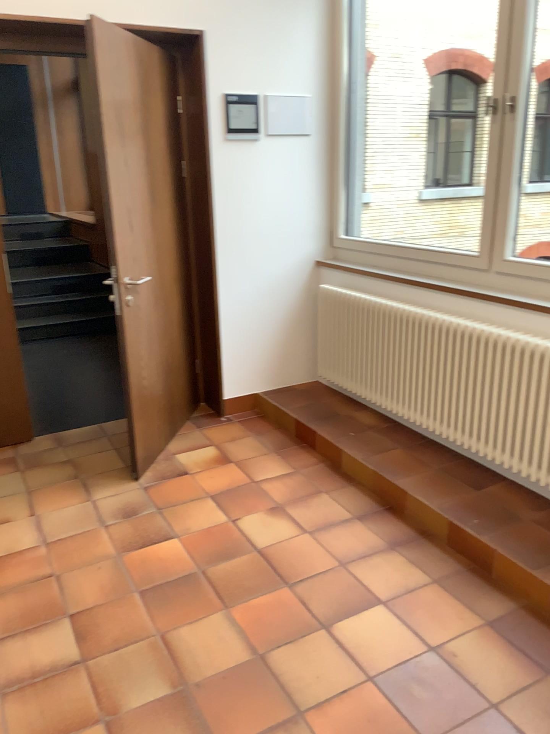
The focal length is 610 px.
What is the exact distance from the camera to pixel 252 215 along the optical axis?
363cm

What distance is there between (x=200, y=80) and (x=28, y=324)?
5.70 ft

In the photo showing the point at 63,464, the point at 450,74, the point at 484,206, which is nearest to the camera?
the point at 484,206

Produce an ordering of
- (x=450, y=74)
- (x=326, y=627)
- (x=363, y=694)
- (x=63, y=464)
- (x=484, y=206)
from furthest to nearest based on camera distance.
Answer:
1. (x=450, y=74)
2. (x=63, y=464)
3. (x=484, y=206)
4. (x=326, y=627)
5. (x=363, y=694)

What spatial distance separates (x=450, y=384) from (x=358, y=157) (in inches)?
68.8

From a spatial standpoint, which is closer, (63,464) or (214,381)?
(63,464)

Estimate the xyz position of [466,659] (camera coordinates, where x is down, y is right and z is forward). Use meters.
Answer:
(0.95, 0.61, 1.91)

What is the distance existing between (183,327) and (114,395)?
0.70 meters

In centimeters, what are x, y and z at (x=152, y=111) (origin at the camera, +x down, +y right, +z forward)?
(-128, -63, 313)

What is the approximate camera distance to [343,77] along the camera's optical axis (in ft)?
12.1

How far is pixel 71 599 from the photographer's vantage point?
2219 millimetres

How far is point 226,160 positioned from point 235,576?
2.27 m

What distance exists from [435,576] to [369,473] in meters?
0.68

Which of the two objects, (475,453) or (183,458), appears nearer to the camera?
(475,453)

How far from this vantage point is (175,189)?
3.68m

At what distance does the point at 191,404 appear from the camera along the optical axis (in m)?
3.93

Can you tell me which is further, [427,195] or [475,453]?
[427,195]

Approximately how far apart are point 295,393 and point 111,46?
7.23ft

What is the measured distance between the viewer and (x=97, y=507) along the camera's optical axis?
2.83 metres

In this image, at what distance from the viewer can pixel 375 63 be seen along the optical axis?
3.78 m

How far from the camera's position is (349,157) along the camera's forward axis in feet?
12.6

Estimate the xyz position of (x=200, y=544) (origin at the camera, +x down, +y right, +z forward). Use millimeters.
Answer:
(777, -307, 2537)

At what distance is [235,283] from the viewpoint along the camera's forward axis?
369cm
